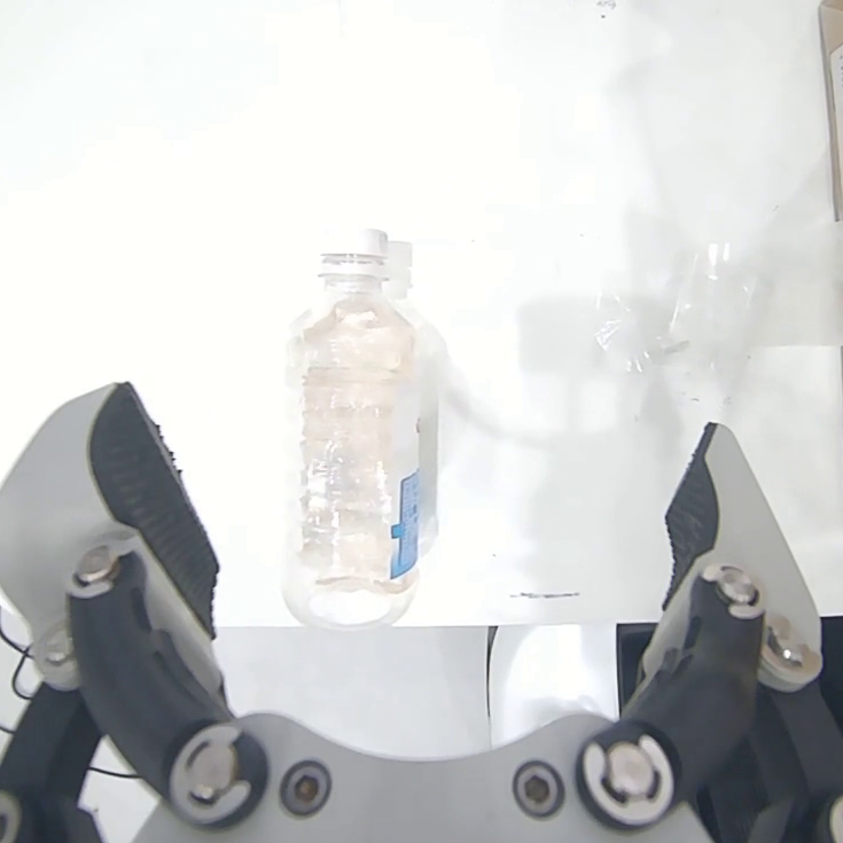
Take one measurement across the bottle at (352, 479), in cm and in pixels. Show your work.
Actual size ~ 17.3 cm
Endpoints: (350, 627), (356, 233)
Size in pixels = sqrt((356 - 350)**2 + (627 - 233)**2) = 394 px
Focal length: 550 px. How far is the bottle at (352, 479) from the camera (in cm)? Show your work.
Distance from the camera = focal length * actual size / size in pixels = 550 * 17.3 / 394 = 24.1 cm
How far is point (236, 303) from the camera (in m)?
0.290
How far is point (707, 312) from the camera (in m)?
0.264
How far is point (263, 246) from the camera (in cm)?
28.2
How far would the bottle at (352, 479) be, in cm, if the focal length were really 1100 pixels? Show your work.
Distance from the camera = focal length * actual size / size in pixels = 1100 * 17.3 / 394 = 48.3 cm
